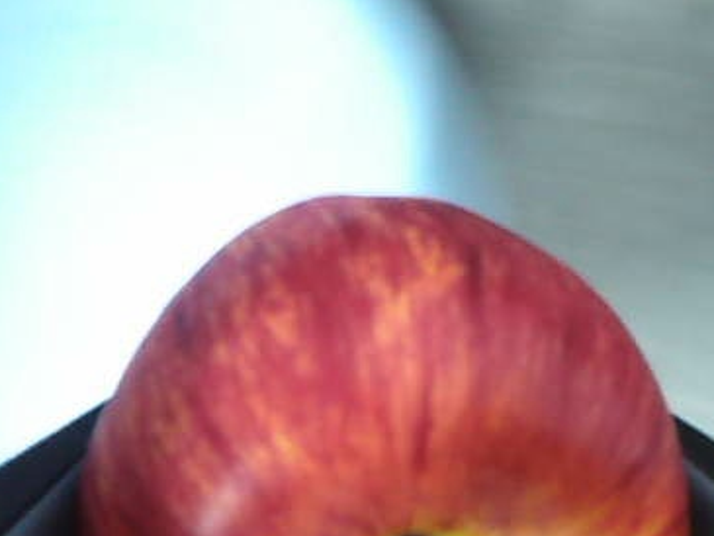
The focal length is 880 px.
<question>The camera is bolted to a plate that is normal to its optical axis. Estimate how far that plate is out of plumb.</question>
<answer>73°</answer>
